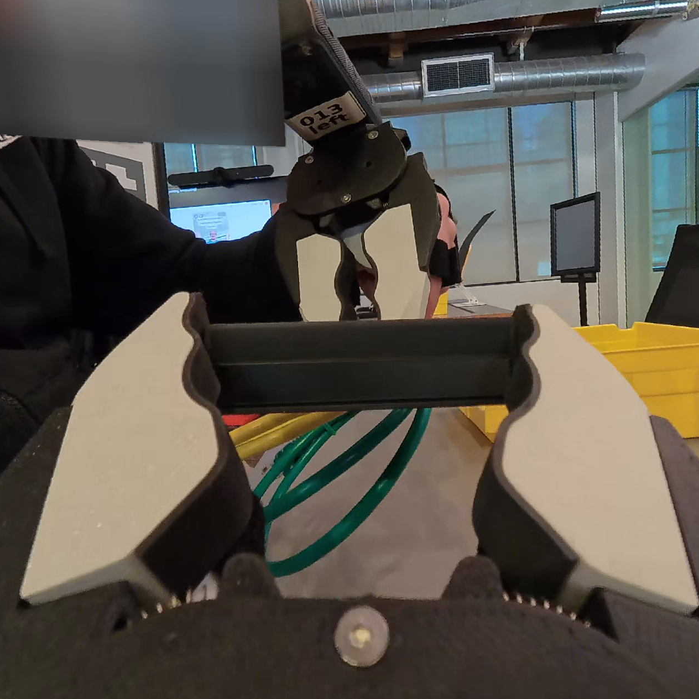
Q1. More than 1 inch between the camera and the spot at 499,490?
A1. yes

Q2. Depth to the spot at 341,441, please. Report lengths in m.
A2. 0.54 meters

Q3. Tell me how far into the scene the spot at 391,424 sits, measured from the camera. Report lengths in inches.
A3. 7 inches

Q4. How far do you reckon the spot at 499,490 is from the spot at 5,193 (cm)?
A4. 37 centimeters

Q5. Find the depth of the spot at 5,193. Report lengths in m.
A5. 0.30 meters

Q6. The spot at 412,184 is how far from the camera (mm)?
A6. 230 millimeters

